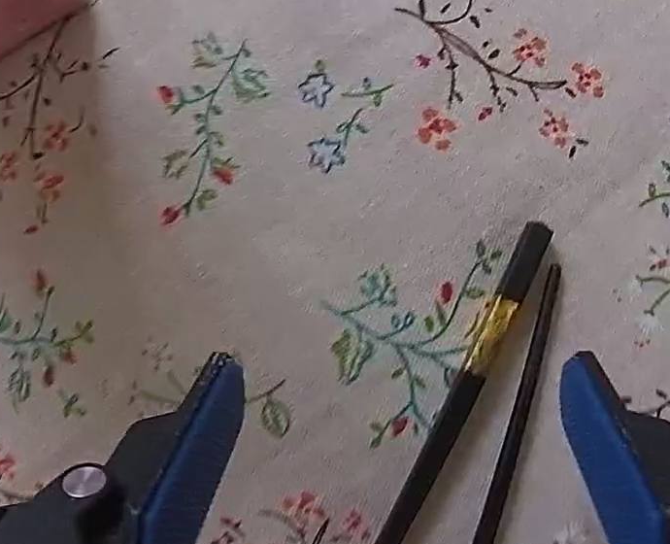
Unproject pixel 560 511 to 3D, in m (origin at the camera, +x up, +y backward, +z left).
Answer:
(-0.067, -0.146, -0.059)

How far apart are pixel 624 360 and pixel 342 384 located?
0.248 ft

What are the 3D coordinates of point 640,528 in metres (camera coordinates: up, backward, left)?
(-0.039, -0.073, -0.043)

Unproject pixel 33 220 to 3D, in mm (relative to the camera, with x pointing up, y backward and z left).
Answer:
(14, -165, 92)

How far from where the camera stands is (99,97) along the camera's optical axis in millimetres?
165

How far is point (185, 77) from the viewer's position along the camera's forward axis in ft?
0.531

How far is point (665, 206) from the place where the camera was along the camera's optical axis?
0.146m

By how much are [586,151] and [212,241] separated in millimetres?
104

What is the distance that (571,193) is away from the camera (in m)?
0.149

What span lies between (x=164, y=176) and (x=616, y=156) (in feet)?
0.410

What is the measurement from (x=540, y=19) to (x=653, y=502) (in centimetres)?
13.3

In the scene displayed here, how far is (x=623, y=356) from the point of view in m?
0.146

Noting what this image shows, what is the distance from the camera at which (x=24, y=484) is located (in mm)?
163

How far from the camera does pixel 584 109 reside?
0.150 meters

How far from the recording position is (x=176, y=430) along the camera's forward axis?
91mm

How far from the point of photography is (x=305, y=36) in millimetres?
158

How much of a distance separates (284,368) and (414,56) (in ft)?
0.297

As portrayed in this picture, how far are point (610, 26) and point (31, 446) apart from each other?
0.702 ft
